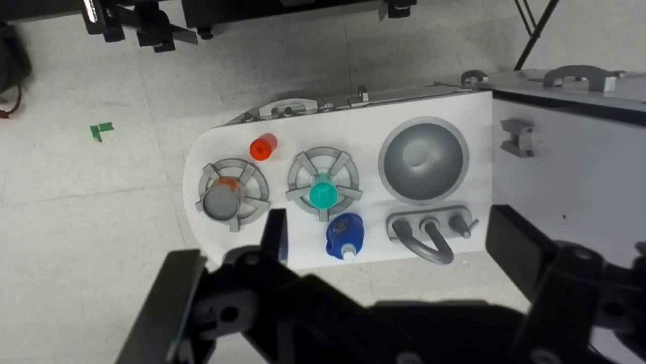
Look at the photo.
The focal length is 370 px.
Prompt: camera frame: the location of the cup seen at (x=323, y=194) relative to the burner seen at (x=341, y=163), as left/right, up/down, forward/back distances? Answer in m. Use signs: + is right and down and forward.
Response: [-0.031, 0.056, -0.009]

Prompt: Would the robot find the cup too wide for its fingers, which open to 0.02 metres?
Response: yes

